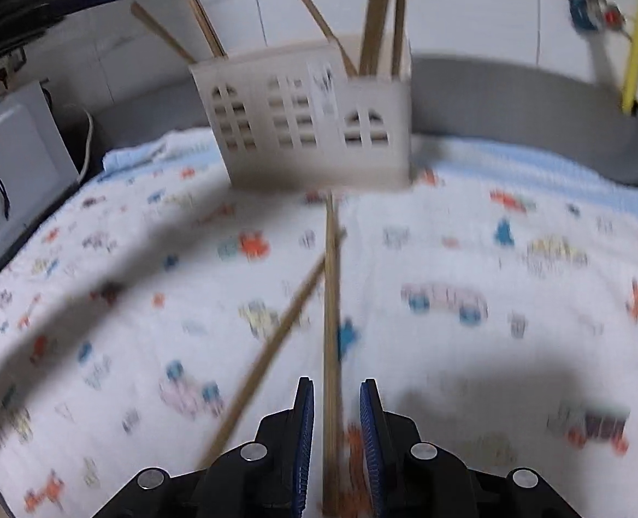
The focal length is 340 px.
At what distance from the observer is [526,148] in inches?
13.00

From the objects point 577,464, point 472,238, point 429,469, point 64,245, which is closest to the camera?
point 429,469

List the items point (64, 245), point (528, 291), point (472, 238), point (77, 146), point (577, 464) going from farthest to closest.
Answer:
point (77, 146) > point (64, 245) > point (472, 238) > point (528, 291) > point (577, 464)

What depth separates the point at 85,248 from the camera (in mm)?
330

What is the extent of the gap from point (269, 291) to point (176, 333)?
0.072 m

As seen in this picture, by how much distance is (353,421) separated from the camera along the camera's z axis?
0.151 metres

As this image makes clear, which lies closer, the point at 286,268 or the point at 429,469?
the point at 429,469

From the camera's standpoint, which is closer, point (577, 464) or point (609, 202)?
point (577, 464)

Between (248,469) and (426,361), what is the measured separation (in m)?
0.130

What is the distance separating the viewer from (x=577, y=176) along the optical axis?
298 mm

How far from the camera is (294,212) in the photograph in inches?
11.67

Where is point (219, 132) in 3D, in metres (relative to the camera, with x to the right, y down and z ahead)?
(-0.100, -0.129, 0.312)

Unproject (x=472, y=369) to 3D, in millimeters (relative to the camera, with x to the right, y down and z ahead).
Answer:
(83, 58, 161)

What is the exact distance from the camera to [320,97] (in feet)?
0.829

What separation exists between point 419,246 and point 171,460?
21.6 centimetres

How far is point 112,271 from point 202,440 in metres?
0.208

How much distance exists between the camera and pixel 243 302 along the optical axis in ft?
0.739

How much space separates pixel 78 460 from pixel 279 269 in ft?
0.652

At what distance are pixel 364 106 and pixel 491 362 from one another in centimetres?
21.0

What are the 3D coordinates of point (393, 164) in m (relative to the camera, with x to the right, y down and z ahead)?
(0.064, -0.085, 0.283)

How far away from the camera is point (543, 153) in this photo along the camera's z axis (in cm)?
32.3

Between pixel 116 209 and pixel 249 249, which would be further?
pixel 116 209

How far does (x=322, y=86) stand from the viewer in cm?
24.5
